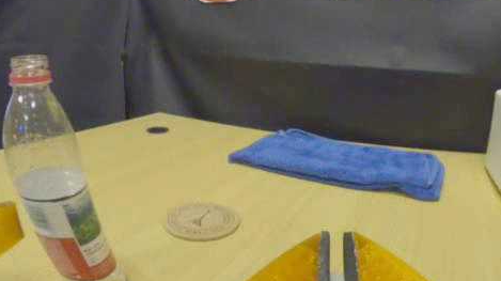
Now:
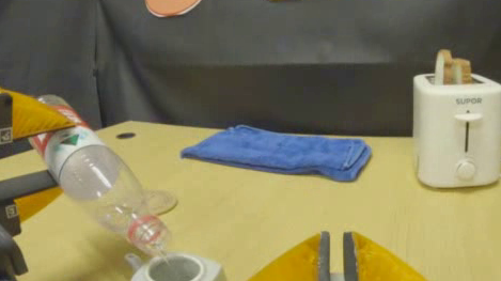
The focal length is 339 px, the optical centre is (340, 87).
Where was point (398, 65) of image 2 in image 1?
[477, 77]
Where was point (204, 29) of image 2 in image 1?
[256, 20]
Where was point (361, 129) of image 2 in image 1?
[426, 141]
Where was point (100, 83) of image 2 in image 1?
[128, 69]
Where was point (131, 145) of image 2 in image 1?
[165, 142]
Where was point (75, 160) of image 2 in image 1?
moved
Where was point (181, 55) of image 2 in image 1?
[227, 45]
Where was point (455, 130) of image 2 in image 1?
out of view
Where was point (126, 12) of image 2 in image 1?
out of view
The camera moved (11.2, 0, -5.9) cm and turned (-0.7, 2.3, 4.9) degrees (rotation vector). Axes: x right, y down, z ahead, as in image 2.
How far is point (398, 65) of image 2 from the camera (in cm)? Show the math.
In image 1: (477, 77)
Lens distortion: too large to triangulate
Estimated depth ≈ 67.0 cm
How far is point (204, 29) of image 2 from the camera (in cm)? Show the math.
In image 1: (256, 20)
Lens distortion: too large to triangulate
Estimated depth ≈ 83.0 cm
